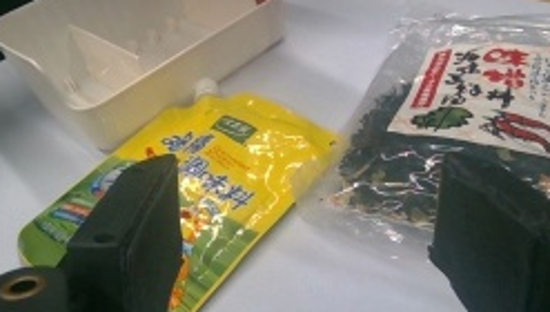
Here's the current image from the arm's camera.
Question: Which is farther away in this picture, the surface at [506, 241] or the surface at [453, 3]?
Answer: the surface at [453, 3]

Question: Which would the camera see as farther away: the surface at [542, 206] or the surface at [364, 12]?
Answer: the surface at [364, 12]

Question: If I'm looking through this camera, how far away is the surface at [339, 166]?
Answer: 30.8 cm

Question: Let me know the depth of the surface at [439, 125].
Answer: 29.9 cm

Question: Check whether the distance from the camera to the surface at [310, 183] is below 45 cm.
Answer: yes

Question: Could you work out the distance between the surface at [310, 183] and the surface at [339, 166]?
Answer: 2.3 cm

